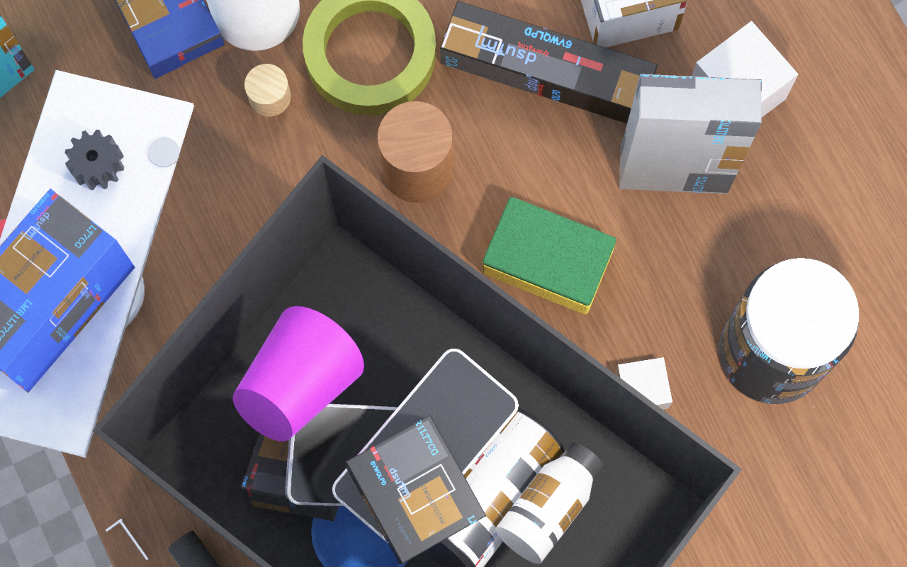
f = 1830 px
real distance the hex key seen at column 130, row 535 to the box seen at column 689, row 132 (metres):
0.54
depth at the jar seen at column 789, row 330 (metres):
1.34
the hex key seen at column 130, row 535 observed depth (metres):
1.44
measured distance the jar seen at column 789, row 330 to the point at column 757, row 469 (metres):
0.17
closer to camera (the point at column 661, row 45 vs the point at column 207, row 300):
point at column 207, row 300
the box seen at column 689, row 132 camera depth (metres):
1.37
viewer distance to the point at column 757, row 469 (metres):
1.46
